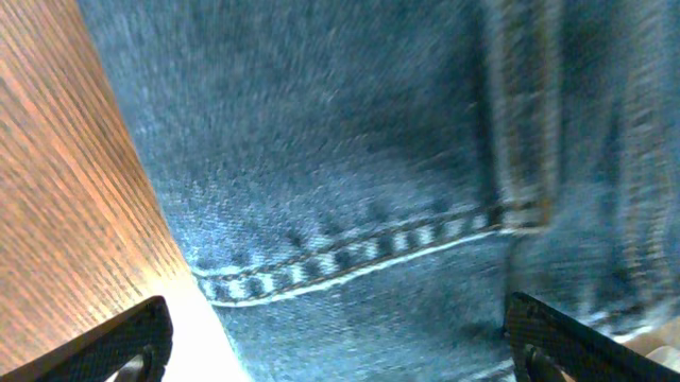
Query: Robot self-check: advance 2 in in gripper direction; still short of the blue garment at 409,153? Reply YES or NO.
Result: NO.
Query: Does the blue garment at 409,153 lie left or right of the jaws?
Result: Right.
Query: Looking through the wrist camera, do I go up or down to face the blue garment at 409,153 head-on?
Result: Up.
